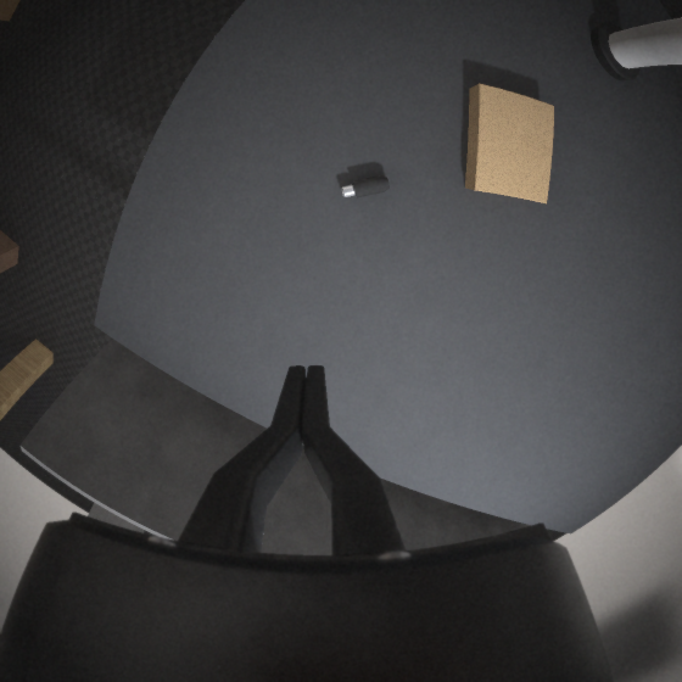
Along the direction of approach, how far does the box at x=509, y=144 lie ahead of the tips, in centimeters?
23.6cm
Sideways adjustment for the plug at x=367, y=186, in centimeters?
4.4cm to the right
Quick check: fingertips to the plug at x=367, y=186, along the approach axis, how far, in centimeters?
25.3cm
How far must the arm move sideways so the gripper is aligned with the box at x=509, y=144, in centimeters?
19.6cm to the right
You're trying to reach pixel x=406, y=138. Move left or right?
right
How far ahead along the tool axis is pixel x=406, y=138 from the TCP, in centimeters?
26.9cm
